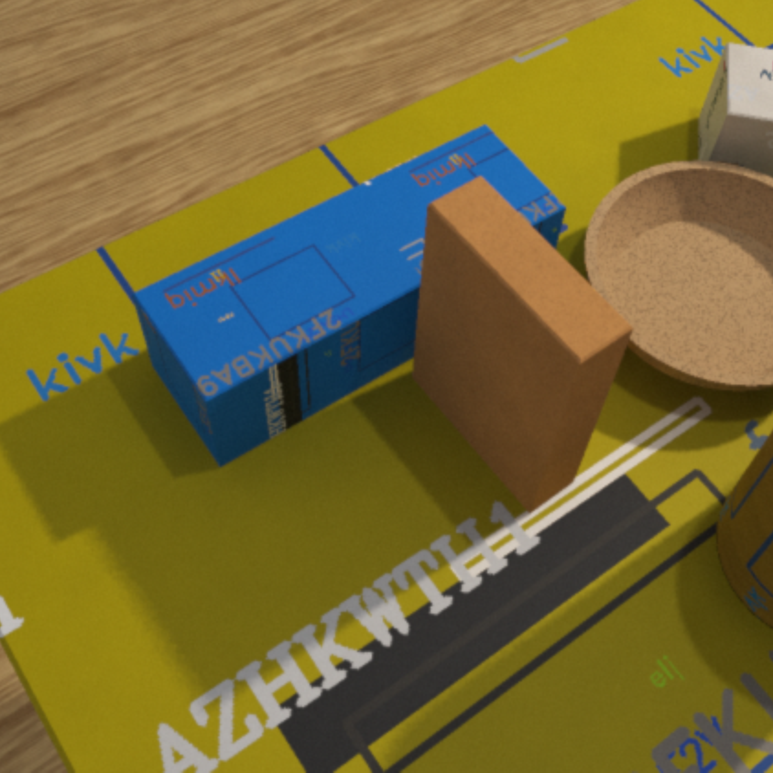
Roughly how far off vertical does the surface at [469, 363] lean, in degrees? 0
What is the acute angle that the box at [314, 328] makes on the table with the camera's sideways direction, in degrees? 34
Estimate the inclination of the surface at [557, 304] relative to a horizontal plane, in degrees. 0
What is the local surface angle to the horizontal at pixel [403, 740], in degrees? 0
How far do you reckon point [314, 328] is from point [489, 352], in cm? 6.1
